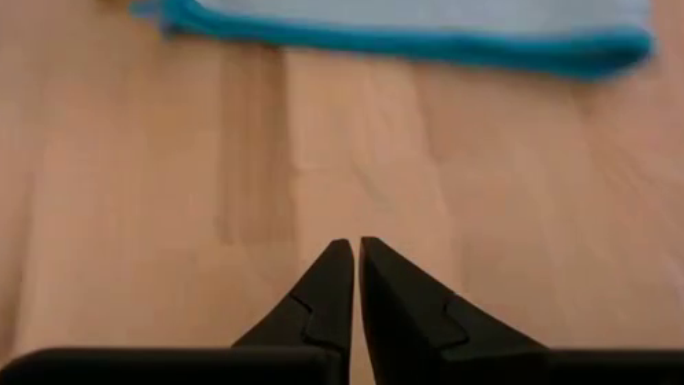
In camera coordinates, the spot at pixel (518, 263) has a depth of one hundred thirty-four millimetres.
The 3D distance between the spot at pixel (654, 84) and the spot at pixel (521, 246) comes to seventy-one millimetres.
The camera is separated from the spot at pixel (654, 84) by one hundred forty-nine millimetres.
